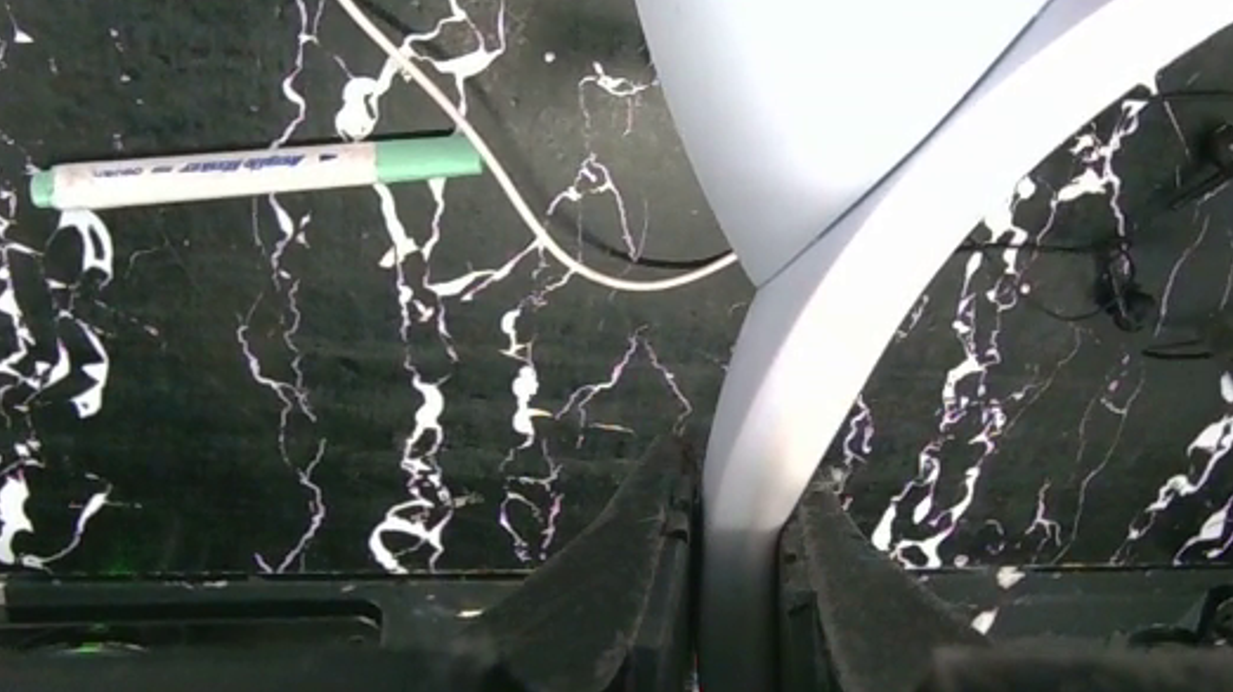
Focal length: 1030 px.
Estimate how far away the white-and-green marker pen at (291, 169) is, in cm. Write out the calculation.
True size ≈ 12.1 cm
Edges: (31, 190), (476, 155)
Size in pixels = √((476 − 31)² + (190 − 155)²) = 446 px
Depth = focal length × true size / size in pixels = 1030 × 12.1 / 446 = 27.9 cm
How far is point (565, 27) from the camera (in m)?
0.301
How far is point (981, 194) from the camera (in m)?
0.097
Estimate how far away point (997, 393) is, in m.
0.420
